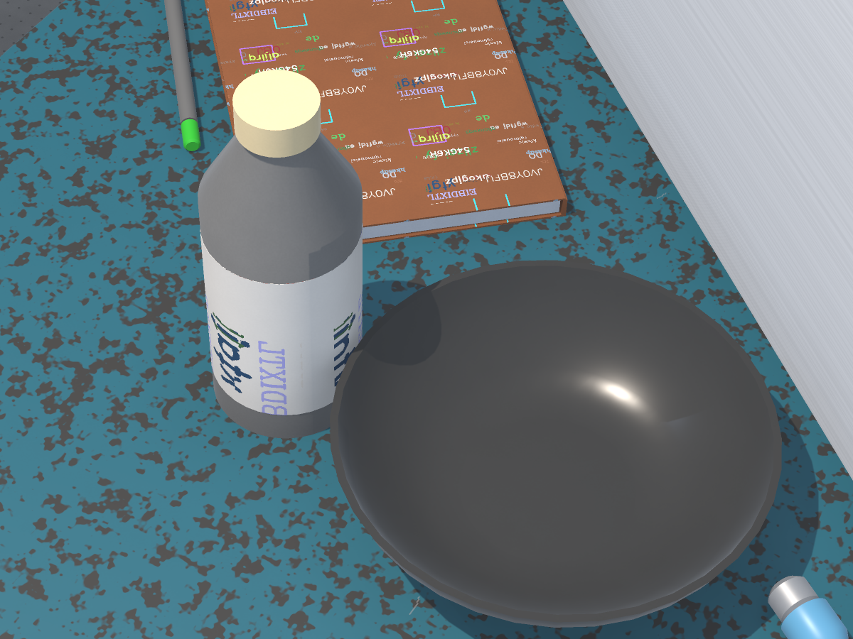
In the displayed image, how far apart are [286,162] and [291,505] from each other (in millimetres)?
145

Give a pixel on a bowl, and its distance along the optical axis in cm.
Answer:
(555, 442), 78.3 cm

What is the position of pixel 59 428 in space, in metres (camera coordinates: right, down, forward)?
(-0.143, 0.043, 0.785)

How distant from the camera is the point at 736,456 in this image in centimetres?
75.7

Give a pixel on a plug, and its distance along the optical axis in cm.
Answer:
(804,611), 71.9 cm

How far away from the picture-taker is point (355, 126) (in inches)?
34.73

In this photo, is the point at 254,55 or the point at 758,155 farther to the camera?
the point at 254,55

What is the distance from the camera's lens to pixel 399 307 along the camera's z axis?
2.541ft

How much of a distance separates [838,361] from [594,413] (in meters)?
0.097

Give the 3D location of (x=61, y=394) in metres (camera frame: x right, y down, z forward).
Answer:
(-0.145, 0.030, 0.796)

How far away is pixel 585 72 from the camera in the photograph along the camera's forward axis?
36.43 inches

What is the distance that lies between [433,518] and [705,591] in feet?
0.343

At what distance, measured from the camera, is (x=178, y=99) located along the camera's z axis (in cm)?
89.8

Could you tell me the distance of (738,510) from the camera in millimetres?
738

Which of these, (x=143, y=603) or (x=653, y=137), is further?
(x=653, y=137)

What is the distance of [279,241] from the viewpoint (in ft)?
2.302

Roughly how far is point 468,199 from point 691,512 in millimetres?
179

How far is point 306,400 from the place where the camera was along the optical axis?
769 mm
